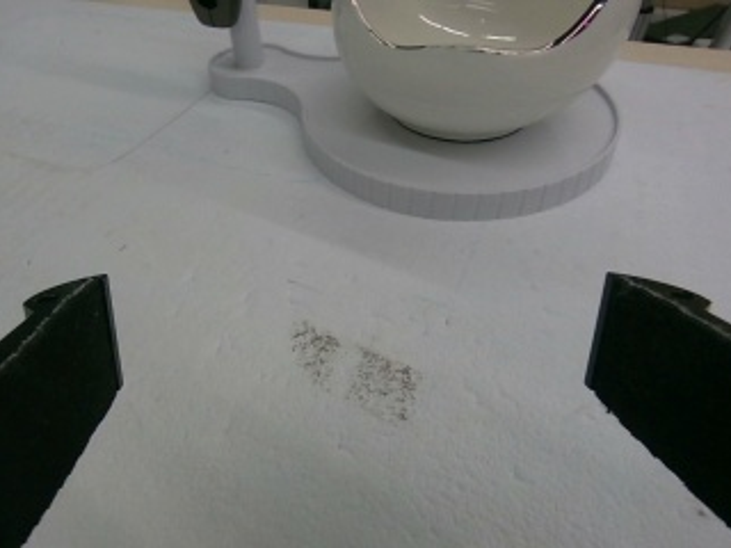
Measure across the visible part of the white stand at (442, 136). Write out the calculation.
Actual span ≈ 23.9 cm
Edges: (211, 83), (602, 174)
Span in pixels = √((602 − 211)² + (174 − 83)²) = 401 px
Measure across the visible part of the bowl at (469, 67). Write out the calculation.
Actual span ≈ 11.1 cm
Edges: (348, 70), (606, 70)
Span in pixels = 606 − 348 = 258 px
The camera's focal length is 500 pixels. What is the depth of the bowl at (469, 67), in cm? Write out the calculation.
Distance from the camera = focal length × actual span ÷ span in pixels = 500 × 11.1 ÷ 258 = 21.5 cm
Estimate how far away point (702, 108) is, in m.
0.28
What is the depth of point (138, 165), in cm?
28.4
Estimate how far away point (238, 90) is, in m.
0.33
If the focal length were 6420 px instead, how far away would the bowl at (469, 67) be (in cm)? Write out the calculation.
Distance from the camera = focal length × actual span ÷ span in pixels = 6420 × 11.1 ÷ 258 = 276.2 cm
